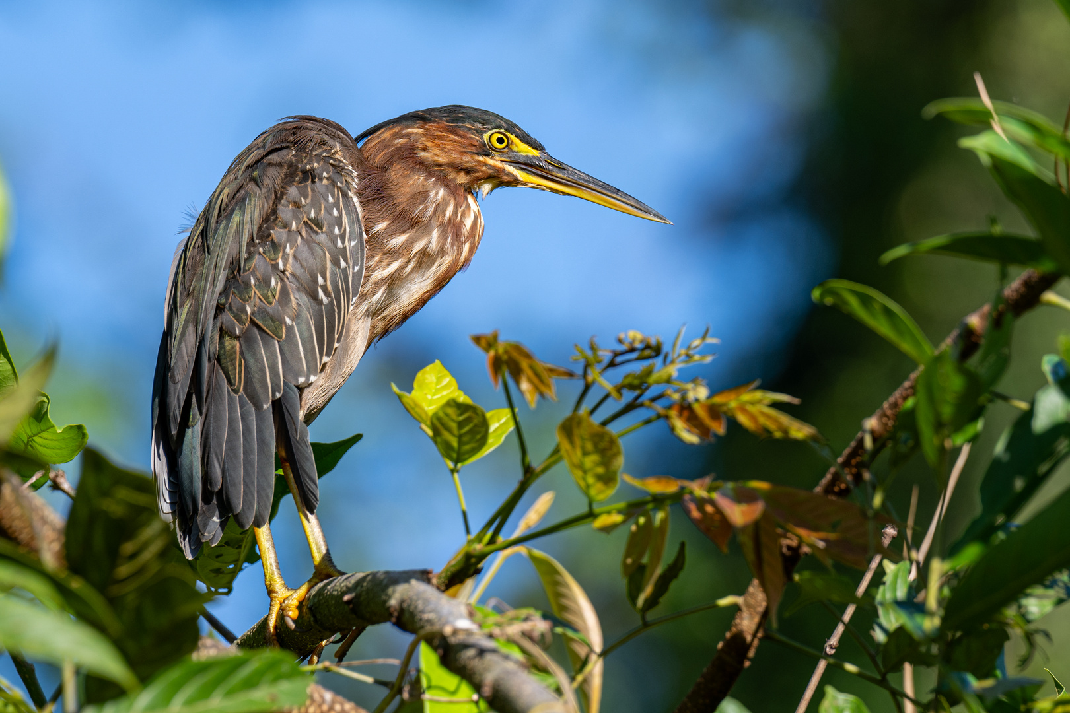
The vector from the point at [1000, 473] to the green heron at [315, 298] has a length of 310 millimetres.
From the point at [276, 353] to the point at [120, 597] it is 244 millimetres.
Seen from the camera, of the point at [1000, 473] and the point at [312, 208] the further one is the point at [312, 208].
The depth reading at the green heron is 498 millimetres.
